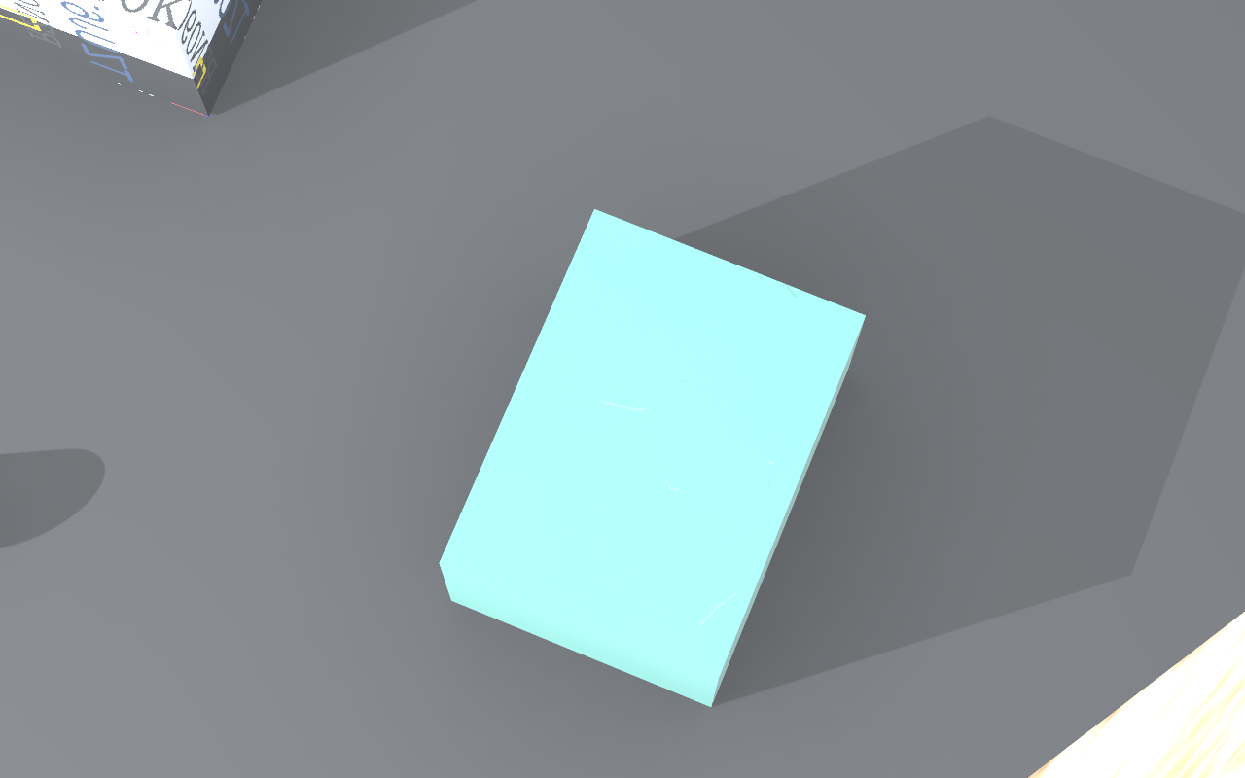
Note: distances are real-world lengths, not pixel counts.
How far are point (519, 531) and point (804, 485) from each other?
0.199 feet

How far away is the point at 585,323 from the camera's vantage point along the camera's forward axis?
1.410 ft

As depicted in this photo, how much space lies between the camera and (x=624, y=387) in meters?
0.427

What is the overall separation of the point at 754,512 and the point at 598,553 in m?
0.026

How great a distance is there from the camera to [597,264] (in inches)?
17.02

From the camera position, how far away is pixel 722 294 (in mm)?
431

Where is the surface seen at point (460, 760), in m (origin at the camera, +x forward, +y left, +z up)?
(0.444, 0.027, -0.063)

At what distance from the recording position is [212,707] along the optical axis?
17.57 inches

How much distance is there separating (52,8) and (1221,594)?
22.5cm

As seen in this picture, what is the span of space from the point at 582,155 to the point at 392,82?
3.7 cm

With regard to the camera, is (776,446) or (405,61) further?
(405,61)

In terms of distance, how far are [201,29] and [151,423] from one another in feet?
0.227

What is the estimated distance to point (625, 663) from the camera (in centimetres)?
43.9

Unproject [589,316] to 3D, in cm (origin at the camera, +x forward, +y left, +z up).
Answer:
(43.0, 0.5, 1.2)

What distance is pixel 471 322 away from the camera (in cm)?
46.4

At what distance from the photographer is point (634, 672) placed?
0.444 meters

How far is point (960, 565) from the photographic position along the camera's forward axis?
453mm

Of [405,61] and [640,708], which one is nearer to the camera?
[640,708]

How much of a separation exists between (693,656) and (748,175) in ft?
0.326

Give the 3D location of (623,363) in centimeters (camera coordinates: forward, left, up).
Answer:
(42.8, 0.0, 0.4)
